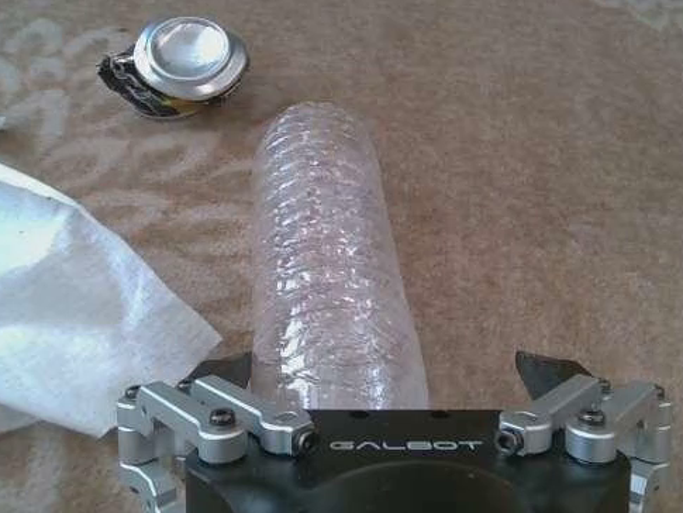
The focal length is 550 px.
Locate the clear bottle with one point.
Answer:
(330, 267)

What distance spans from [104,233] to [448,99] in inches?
9.97

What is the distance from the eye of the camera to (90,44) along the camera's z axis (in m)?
0.39

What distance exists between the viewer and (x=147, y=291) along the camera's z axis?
0.23 metres

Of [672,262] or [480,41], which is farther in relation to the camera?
[480,41]

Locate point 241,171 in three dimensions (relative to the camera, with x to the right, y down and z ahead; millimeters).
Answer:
(-58, -49, 319)

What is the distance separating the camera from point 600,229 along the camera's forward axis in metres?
0.31

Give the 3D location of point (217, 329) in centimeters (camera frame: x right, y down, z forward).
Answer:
(-5.5, 3.2, 25.1)

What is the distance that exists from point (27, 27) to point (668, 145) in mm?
466

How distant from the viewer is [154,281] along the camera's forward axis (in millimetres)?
233

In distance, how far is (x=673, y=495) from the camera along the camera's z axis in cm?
21.8

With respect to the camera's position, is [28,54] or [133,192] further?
[28,54]

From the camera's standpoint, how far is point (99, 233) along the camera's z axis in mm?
234

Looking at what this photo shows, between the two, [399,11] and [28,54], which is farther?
[399,11]

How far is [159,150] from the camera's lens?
32.5 centimetres

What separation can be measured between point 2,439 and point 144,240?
0.11m

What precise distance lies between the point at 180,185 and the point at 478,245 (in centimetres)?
16.7

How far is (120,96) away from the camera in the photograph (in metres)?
0.35
